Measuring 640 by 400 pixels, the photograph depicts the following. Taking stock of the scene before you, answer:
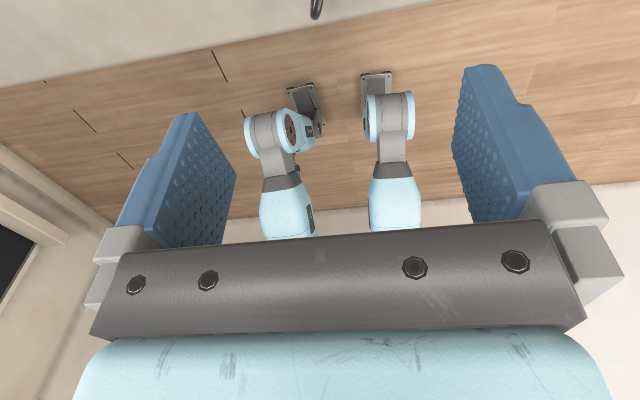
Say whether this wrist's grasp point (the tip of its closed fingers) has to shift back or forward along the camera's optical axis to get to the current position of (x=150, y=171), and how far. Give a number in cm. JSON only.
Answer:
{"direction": "back", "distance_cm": 2.3}

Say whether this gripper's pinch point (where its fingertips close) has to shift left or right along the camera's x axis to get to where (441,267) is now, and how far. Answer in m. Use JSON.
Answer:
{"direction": "right", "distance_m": 0.019}

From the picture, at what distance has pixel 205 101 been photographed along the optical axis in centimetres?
141.1

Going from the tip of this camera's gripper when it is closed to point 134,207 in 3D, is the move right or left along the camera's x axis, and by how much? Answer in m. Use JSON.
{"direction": "left", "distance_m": 0.060}

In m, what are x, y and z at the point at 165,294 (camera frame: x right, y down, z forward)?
(-0.033, 0.020, 0.070)

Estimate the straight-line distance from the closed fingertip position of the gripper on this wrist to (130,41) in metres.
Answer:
0.440

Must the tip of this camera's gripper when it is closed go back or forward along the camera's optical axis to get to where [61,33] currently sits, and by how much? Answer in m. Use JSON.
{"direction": "forward", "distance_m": 0.298}

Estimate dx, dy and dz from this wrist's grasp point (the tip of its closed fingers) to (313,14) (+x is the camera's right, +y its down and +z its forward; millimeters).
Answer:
(-11, -158, 195)

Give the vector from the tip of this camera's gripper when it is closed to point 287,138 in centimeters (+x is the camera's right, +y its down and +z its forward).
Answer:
(-9.4, -14.3, 77.0)

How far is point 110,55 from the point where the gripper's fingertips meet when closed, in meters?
0.471

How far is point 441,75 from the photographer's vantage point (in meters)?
1.281

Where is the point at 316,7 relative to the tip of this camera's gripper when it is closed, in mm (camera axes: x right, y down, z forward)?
(-7, -161, 188)

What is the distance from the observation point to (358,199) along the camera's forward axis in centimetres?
197.6

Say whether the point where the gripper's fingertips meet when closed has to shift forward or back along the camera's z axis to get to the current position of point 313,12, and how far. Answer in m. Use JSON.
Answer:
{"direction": "forward", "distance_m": 0.193}

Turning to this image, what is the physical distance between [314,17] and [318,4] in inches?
0.60

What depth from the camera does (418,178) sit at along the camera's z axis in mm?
1800

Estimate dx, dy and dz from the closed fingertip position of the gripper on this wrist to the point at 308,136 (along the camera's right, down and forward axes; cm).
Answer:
(-4.3, -18.8, 97.1)

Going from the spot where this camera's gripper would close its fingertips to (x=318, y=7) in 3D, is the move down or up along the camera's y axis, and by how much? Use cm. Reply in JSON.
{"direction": "up", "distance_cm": 16.1}
